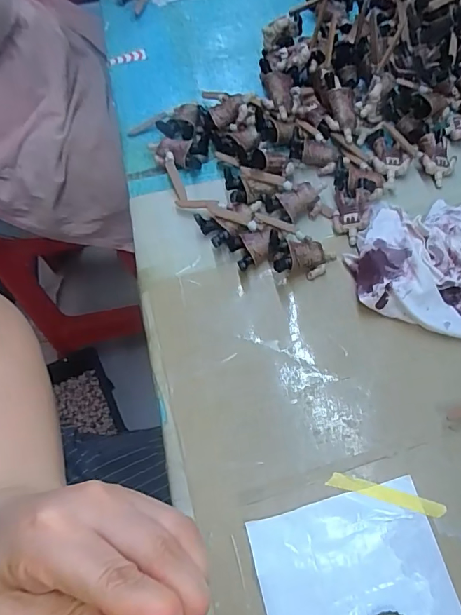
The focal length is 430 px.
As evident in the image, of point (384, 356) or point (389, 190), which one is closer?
point (384, 356)

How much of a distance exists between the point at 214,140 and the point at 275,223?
0.441 ft

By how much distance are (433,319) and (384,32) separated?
323 mm

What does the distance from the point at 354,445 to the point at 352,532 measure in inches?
2.36

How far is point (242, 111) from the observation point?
0.46m

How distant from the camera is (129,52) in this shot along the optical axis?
58.0cm

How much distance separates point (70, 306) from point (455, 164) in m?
1.12

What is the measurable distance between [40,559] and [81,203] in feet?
2.08

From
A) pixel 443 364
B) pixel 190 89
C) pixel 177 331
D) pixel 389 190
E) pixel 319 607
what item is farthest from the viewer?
pixel 190 89

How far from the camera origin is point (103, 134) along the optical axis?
2.343 feet

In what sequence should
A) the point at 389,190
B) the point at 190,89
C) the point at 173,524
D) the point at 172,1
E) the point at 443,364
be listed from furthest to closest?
the point at 172,1
the point at 190,89
the point at 389,190
the point at 443,364
the point at 173,524

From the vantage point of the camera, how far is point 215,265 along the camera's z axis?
403 mm

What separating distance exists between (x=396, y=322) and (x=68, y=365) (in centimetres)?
99.4

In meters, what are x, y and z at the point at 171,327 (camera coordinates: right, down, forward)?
(-0.044, 0.020, 0.373)

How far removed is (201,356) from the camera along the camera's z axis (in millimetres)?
356

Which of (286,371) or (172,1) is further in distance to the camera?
(172,1)

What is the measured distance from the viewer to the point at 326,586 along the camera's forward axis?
254 millimetres

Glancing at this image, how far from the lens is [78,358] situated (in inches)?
46.06

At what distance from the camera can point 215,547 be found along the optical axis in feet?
0.92

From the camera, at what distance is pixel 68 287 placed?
1.34m

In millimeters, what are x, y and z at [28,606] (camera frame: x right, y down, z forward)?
(-82, 127, 187)

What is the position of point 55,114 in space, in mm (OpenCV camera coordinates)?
(-234, -266, 717)

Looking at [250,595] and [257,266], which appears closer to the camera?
[250,595]
